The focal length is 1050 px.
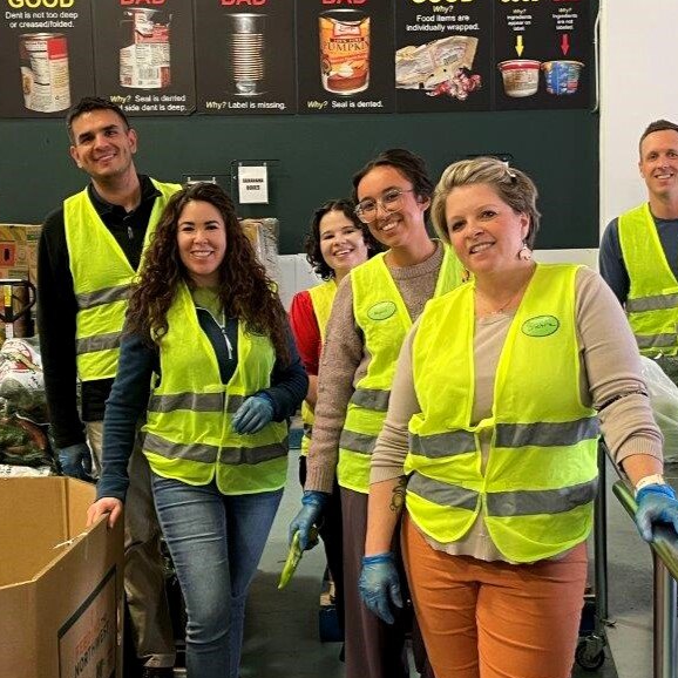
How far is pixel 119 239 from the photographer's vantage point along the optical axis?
3.04 metres

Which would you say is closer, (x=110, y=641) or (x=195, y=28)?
(x=110, y=641)

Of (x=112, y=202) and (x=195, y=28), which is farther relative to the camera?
(x=195, y=28)

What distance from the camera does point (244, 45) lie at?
6.53 metres

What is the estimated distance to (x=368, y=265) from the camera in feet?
8.02

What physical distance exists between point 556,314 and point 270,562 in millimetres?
3016

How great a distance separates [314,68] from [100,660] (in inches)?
187

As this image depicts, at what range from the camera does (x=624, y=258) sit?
3872 millimetres

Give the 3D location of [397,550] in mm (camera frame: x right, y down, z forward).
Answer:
(123, 446, 2216)

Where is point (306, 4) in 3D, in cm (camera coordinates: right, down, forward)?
(-20, -206, 651)

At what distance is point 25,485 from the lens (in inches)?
106

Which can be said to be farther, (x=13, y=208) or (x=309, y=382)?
(x=13, y=208)

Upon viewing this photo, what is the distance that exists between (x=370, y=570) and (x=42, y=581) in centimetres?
63

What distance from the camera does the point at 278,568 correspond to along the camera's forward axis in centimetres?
458

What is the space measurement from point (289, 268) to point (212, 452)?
167 inches

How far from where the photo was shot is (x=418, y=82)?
21.5 feet

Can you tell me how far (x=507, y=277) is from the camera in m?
1.95

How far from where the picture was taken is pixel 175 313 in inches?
102

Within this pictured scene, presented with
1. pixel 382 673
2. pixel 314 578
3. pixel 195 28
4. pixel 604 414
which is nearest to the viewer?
pixel 604 414

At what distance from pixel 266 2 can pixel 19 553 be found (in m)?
4.62

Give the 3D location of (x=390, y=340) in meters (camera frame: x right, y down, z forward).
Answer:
(0.12, 0.00, 2.38)

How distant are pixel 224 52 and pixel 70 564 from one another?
16.0 ft

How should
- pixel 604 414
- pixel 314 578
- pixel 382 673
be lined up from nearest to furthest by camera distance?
pixel 604 414, pixel 382 673, pixel 314 578
